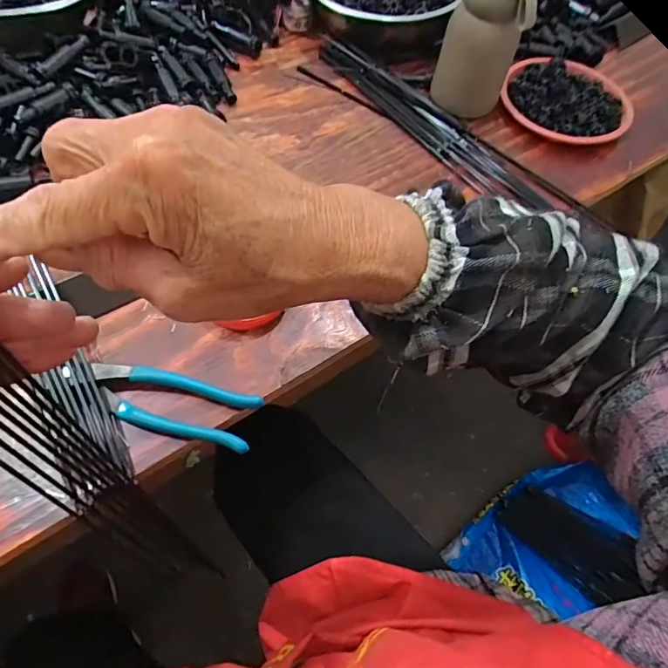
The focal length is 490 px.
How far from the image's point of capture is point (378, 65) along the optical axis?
618mm

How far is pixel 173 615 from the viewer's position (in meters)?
0.944

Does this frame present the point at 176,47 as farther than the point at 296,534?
Yes

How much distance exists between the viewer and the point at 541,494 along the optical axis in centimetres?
106.9

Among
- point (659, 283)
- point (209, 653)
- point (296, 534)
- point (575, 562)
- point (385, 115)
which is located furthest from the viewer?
point (575, 562)

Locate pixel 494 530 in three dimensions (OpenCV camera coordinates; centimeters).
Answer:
(35.2, 43.3, 107.1)

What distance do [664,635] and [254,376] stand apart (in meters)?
0.298

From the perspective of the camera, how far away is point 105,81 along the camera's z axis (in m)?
0.525

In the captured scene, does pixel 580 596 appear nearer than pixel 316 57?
No

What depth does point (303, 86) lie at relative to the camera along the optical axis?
23.89 inches

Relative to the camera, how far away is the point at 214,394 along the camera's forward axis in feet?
1.240

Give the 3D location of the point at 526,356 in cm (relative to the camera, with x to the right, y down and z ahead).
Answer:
(9.7, 1.1, 24.6)

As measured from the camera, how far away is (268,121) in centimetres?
56.6

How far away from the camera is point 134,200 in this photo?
15.1 cm

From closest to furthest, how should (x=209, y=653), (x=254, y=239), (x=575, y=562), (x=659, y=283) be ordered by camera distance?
(x=254, y=239) < (x=659, y=283) < (x=209, y=653) < (x=575, y=562)

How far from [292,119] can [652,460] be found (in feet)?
1.673

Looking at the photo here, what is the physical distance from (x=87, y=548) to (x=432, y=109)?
955 millimetres

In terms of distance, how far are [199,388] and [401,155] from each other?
13.88 inches

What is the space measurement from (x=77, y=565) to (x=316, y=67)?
939 mm

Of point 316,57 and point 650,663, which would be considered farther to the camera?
point 316,57

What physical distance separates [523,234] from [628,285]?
0.064 metres

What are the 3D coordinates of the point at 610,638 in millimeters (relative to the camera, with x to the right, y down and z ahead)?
(109, 120, 192)

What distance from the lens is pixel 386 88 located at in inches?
23.63
